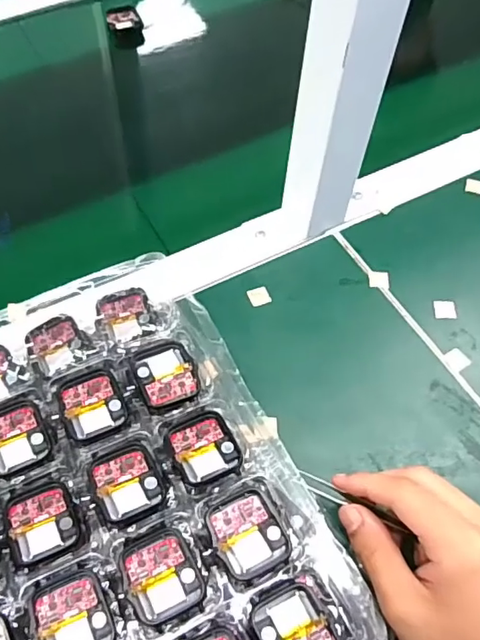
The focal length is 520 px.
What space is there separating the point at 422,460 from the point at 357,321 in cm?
11.8

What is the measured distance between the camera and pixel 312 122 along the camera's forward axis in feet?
1.278

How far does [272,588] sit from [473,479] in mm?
168

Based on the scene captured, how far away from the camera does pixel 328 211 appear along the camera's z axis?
1.460 feet

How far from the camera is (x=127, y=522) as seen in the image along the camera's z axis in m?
0.268

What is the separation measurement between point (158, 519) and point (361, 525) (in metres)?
0.115

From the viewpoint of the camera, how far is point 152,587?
0.248m

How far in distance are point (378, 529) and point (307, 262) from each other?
0.763 ft

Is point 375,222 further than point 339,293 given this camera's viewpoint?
Yes

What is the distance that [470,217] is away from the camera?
0.483m

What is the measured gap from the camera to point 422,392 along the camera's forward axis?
0.377 m

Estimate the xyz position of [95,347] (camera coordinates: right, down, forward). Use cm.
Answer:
(-9.7, 2.2, 34.1)

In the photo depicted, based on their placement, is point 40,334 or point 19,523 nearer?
point 19,523

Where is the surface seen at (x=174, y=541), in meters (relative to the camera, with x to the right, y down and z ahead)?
(-0.036, 0.121, 0.263)

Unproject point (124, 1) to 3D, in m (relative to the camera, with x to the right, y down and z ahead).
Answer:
(-0.146, -0.380, 0.696)

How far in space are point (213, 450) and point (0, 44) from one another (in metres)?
0.560

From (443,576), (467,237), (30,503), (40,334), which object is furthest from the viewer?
(467,237)

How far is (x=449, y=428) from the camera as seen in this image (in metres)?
0.362

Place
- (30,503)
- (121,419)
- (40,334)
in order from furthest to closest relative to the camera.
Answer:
(40,334), (121,419), (30,503)

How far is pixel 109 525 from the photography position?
26.6 cm

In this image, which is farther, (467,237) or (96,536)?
(467,237)

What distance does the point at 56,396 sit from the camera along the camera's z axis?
31.2 cm
